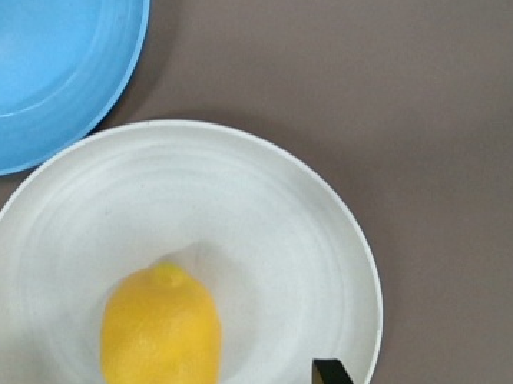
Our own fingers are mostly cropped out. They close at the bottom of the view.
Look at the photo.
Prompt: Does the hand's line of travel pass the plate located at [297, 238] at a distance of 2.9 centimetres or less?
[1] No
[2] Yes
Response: 1

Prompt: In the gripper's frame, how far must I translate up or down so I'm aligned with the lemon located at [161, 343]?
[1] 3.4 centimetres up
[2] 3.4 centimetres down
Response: 2

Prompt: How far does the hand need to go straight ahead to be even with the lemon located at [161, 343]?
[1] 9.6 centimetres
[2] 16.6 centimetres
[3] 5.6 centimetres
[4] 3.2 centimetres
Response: 1

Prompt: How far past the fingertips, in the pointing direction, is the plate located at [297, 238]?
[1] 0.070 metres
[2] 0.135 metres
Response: 2

